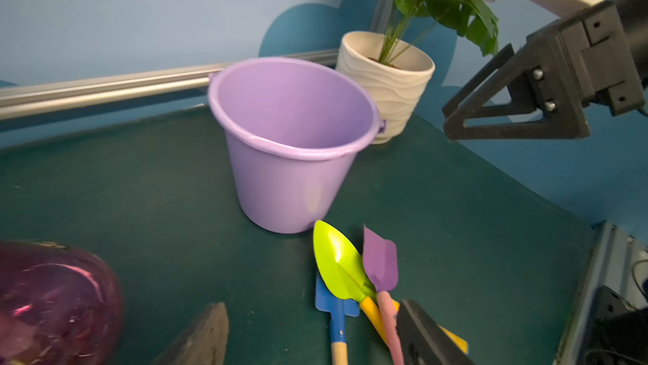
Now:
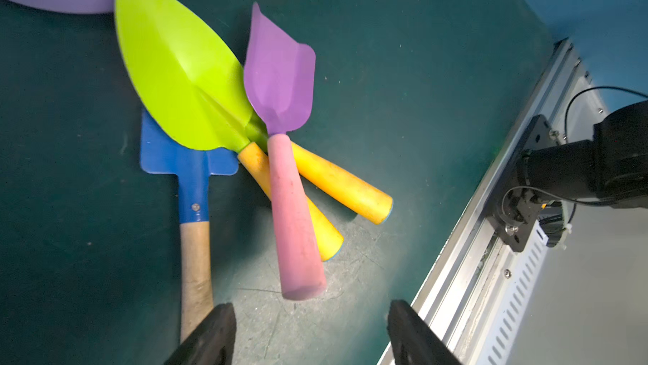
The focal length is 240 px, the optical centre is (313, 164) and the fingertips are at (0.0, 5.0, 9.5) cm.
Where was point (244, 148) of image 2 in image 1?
[363, 299]
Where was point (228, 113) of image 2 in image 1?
[353, 279]
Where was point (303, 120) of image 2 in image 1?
[394, 284]
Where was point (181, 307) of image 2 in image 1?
out of view
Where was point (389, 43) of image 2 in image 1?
[442, 235]
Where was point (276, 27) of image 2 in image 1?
[373, 232]
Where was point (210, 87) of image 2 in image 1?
[344, 265]
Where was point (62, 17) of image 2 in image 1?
[282, 234]
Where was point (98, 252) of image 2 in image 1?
[290, 356]
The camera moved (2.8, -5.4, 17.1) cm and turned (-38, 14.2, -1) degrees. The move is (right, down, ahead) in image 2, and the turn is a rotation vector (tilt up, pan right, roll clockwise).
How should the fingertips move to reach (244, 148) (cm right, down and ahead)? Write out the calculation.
Match in image 1: (363, 299)
Lens distortion: small
Without the rotation = (363, 299) rotated by (38, -14.2, 1) degrees = (298, 126)
Shift in x = 298 - 244 = 54 px
Pixels from centre = 298 - 313 = -15 px
Depth = (focal length * move right - pixels from centre * move ahead) / shift = (240 * 2.8 - (-15) * 17.1) / 54 = (672 - (-256.5)) / 54 = 928.5 / 54 = 17.2 cm
Right of the camera = (x - centre x) * depth / focal length = (244 - 313) * 17.2 / 240 = -4.9 cm
Down from the camera = (y - centre y) * depth / focal length = (148 - 164) * 17.2 / 240 = -1.1 cm
Offset = (right, down, depth) - fingertips = (-4.9, -1.1, 17.2) - (0.0, 5.0, 9.5) = (-4.9, -6.1, 7.7) cm
Is that point where the fingertips would close? no
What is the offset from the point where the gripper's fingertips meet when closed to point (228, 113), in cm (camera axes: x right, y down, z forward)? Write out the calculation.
Match in image 1: (353, 279)
Lens distortion: small
Without the rotation = (353, 279) rotated by (38, -14.2, 1) degrees = (290, 110)
Shift in x = 290 - 228 = 62 px
Pixels from centre = 290 - 313 = -23 px
Depth = (focal length * move right - pixels from centre * move ahead) / shift = (240 * 2.8 - (-23) * 17.1) / 62 = (672 - (-393.3)) / 62 = 1065.3 / 62 = 17.2 cm
Right of the camera ~ -6.1 cm
Down from the camera ~ -3.4 cm
Offset = (right, down, depth) - fingertips = (-6.1, -3.4, 17.2) - (0.0, 5.0, 9.5) = (-6.1, -8.4, 7.7) cm
Is that point where the fingertips would close? no
